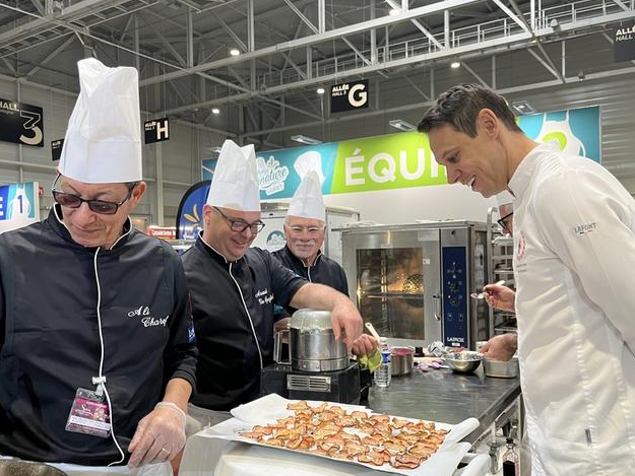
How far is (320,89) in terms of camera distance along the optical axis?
10300 mm

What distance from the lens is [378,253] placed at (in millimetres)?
5798

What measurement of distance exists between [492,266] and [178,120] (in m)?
11.1

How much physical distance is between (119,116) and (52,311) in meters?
0.51

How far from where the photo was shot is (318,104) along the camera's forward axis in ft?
48.0

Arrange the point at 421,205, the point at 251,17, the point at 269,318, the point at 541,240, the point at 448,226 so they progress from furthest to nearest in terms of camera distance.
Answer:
1. the point at 251,17
2. the point at 421,205
3. the point at 448,226
4. the point at 269,318
5. the point at 541,240

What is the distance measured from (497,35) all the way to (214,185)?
10.4 m

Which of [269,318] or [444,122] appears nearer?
[444,122]

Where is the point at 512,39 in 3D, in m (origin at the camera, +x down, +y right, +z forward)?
(-2.99, 2.93, 8.34)

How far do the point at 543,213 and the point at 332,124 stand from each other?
13.9 meters

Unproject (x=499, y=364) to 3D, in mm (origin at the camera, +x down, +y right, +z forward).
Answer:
(534, 764, 2290)

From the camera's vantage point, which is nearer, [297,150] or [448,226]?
[448,226]

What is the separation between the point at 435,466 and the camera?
1.11 metres

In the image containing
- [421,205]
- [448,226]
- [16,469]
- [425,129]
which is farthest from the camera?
[421,205]

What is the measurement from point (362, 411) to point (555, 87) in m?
12.0

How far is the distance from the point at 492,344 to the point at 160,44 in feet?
37.4

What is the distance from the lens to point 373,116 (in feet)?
45.9

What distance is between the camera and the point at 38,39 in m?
9.37

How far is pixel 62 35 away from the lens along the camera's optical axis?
9035 millimetres

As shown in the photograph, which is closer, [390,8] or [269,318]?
[269,318]

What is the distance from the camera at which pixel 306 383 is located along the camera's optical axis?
5.32 ft

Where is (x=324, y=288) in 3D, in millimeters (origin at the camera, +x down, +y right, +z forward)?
(194, 27, 2091)

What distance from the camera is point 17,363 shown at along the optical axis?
127 cm
